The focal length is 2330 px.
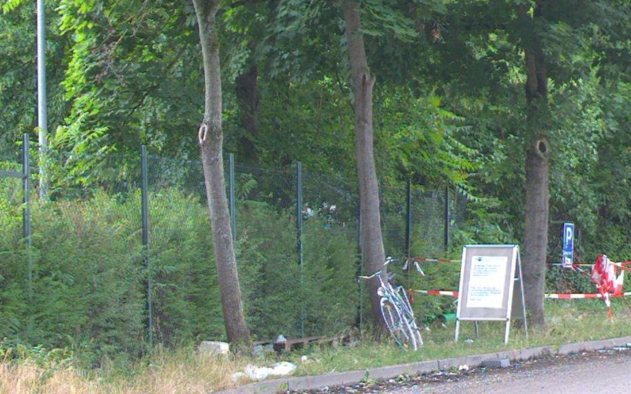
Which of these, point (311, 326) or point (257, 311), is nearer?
point (257, 311)

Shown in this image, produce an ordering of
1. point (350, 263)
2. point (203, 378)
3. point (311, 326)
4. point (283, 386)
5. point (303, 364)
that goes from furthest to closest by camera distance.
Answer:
point (350, 263), point (311, 326), point (303, 364), point (283, 386), point (203, 378)

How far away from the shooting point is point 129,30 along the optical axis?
24.5 m

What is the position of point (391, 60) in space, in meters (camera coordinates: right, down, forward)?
(0.87, -1.54, 26.55)

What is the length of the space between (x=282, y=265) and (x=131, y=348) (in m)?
5.07

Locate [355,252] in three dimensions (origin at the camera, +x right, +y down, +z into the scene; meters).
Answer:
(0.47, 0.65, 27.55)

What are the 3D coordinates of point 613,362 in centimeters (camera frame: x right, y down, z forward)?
(316, 174, 2457)

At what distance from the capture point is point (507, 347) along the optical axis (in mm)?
24567

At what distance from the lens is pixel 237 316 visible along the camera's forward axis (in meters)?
22.5

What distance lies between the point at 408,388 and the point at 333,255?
629 centimetres

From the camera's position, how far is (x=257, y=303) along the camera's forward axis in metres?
20.9

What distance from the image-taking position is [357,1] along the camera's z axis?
2443cm

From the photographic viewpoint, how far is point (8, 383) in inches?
592

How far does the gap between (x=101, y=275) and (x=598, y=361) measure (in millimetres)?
7624

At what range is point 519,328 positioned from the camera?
27.8 metres

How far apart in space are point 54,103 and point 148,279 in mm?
9948

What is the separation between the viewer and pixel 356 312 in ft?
88.1

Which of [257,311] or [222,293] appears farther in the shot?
[222,293]

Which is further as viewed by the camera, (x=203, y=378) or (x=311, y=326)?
(x=311, y=326)

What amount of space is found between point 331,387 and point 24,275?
4.13m

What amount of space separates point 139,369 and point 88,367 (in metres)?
1.59

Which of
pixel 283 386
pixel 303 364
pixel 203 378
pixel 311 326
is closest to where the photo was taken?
pixel 203 378

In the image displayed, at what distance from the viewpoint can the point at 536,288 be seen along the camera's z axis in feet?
86.3
